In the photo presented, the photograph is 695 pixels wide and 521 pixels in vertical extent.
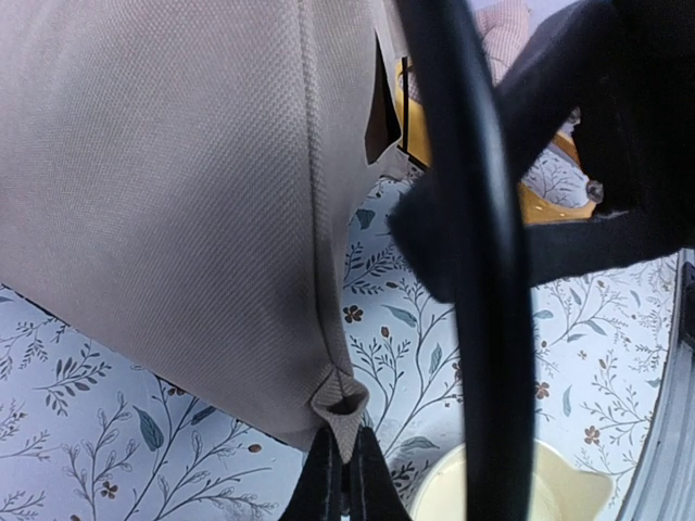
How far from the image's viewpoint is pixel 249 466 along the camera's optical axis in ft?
0.647

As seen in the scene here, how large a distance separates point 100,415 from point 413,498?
0.206m

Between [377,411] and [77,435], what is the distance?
20.9cm

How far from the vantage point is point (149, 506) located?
166 mm

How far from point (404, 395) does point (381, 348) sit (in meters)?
0.041

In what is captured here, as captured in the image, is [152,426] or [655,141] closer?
[655,141]

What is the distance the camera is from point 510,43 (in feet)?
1.696

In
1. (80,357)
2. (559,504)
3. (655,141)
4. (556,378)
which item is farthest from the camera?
(556,378)

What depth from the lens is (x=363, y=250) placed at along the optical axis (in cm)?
34.4

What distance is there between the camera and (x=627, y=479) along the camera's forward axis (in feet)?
0.658

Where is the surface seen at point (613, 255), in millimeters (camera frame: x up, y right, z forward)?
(0, 56, 63)

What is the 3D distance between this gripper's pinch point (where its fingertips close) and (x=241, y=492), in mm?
142

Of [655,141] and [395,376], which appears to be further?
[395,376]

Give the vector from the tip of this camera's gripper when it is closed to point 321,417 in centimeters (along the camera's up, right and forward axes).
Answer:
(1.1, -0.6, -0.6)

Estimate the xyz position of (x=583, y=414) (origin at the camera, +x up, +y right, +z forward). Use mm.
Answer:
(-132, 199, 244)

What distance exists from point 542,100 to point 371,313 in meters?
0.251

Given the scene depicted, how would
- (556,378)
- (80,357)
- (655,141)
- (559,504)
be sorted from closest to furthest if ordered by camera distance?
(655,141) → (559,504) → (80,357) → (556,378)

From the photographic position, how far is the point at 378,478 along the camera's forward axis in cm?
6.7

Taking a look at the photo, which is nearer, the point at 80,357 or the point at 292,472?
the point at 292,472

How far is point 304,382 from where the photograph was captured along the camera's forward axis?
0.088 meters

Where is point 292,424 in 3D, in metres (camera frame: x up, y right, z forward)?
(-0.047, -0.014, 0.096)

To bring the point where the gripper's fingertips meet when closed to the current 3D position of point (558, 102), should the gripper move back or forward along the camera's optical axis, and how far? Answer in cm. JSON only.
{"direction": "back", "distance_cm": 3.8}

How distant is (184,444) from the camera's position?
0.652ft

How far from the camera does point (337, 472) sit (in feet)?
0.239

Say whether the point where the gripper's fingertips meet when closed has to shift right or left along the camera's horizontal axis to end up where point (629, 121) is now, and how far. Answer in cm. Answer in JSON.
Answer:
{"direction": "right", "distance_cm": 6.2}

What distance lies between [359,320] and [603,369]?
0.775 ft

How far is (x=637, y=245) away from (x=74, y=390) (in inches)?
12.21
